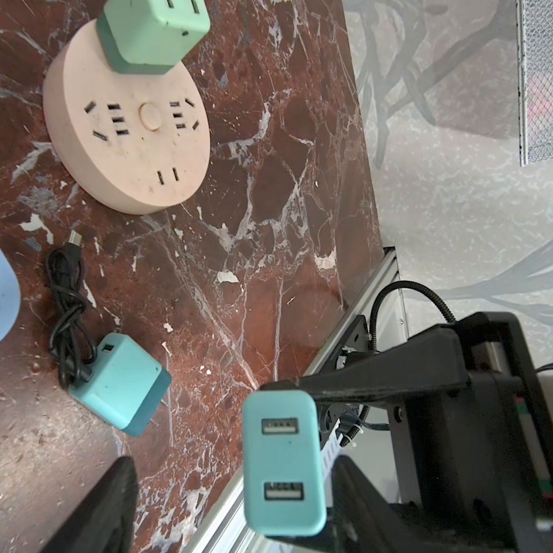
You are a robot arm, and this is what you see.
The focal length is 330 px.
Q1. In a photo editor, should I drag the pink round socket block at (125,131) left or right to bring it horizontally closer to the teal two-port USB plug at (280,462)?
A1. Right.

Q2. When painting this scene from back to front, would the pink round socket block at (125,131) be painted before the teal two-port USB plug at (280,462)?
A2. Yes.

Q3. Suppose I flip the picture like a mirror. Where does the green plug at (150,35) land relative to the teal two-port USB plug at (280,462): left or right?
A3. Right.

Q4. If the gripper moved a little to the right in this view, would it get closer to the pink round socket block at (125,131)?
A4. No.

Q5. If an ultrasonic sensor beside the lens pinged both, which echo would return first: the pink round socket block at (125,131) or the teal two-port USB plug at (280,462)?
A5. The teal two-port USB plug.

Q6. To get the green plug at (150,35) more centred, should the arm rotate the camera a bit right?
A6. No.

